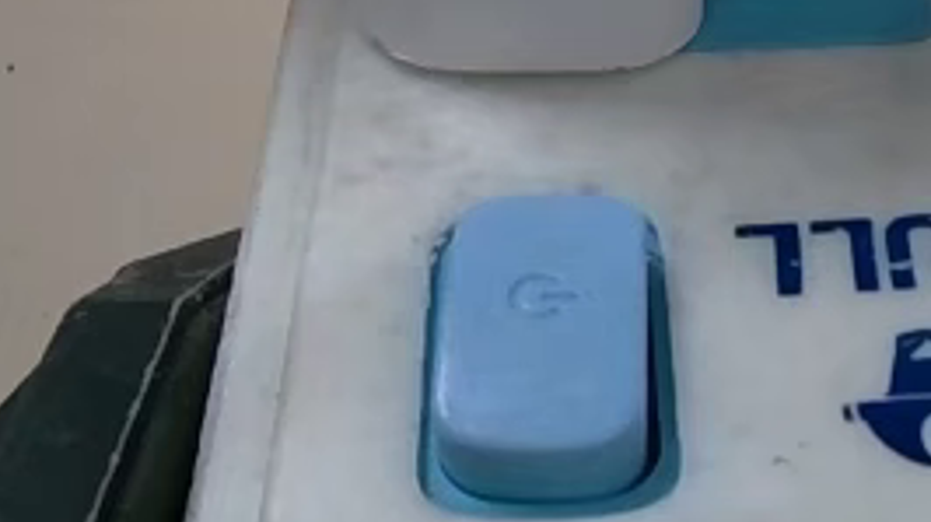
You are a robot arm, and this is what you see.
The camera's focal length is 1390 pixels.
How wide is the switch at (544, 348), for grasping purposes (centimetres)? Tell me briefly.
The switch at (544, 348) is roughly 1.1 cm across.
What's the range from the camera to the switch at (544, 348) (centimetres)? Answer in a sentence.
From the look of it, the switch at (544, 348) is 6.8 cm from the camera.
